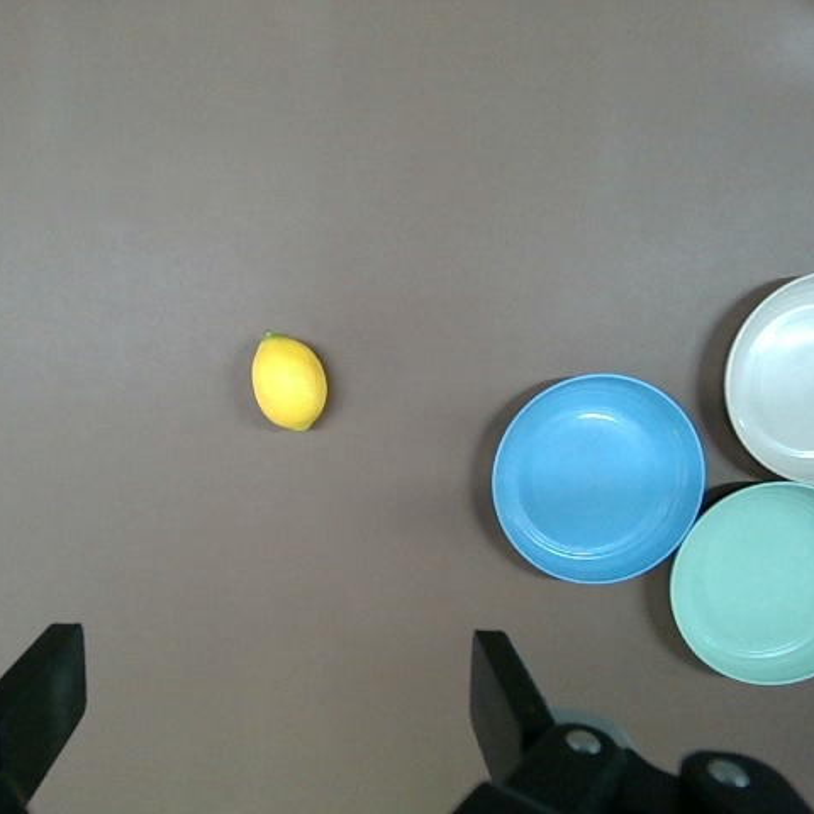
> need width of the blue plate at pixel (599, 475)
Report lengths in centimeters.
19.4 centimeters
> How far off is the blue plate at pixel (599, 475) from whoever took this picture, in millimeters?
625 millimeters
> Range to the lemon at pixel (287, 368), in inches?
22.6 inches
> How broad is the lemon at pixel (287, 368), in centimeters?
7.1 centimeters
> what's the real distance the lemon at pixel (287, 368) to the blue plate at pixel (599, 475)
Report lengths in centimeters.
31.5 centimeters
